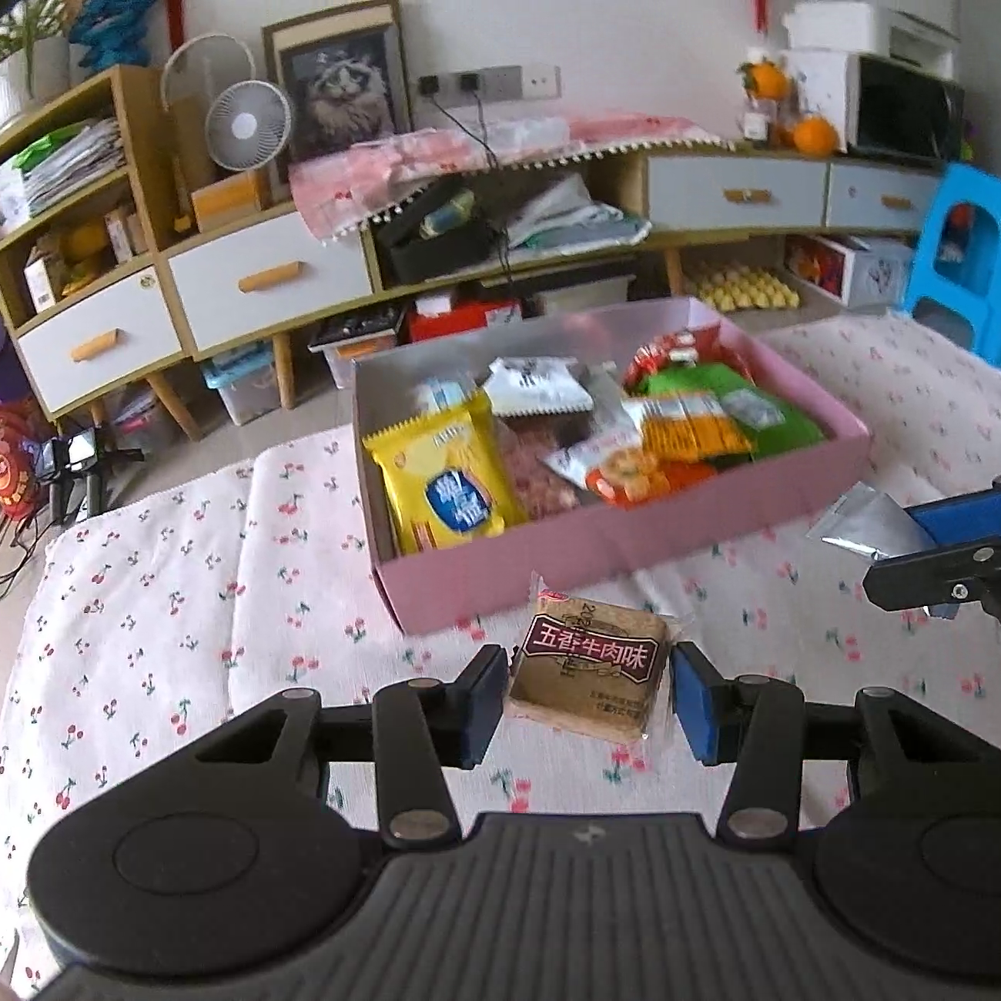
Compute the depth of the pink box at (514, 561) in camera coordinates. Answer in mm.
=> ~232 mm
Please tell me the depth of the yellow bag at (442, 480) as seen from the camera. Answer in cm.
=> ~24.4 cm
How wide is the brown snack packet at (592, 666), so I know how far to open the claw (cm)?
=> ~3.9 cm
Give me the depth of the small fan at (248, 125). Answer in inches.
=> ~28.5 in
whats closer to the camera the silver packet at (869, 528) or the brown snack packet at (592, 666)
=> the brown snack packet
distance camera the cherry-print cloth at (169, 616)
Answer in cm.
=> ~25.1 cm
